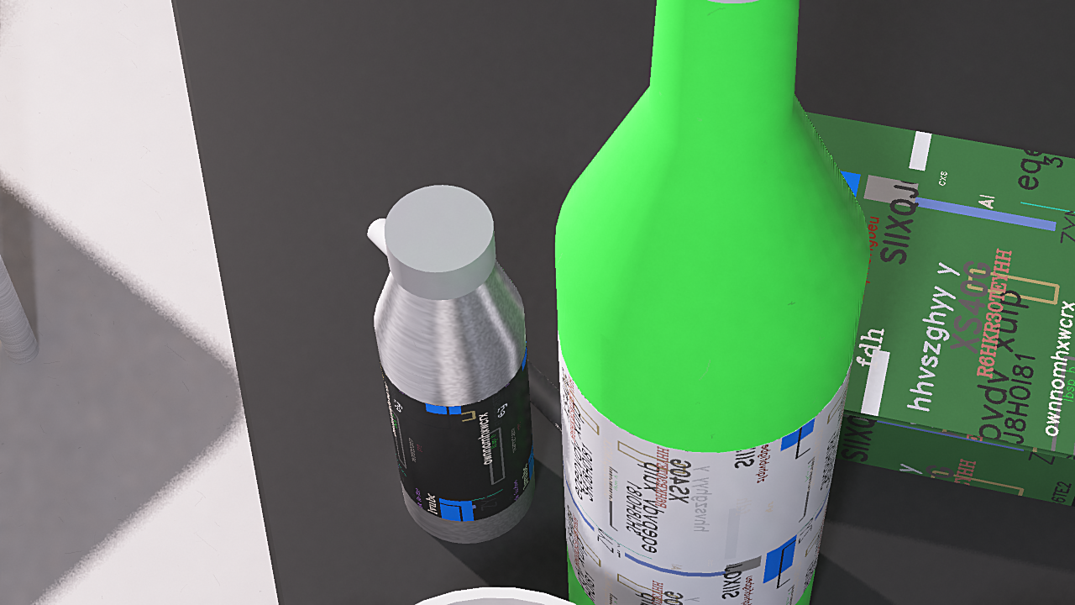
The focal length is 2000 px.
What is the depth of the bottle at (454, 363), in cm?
58.9
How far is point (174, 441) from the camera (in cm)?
171.5
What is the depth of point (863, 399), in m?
0.643
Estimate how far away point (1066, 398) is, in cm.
64.0
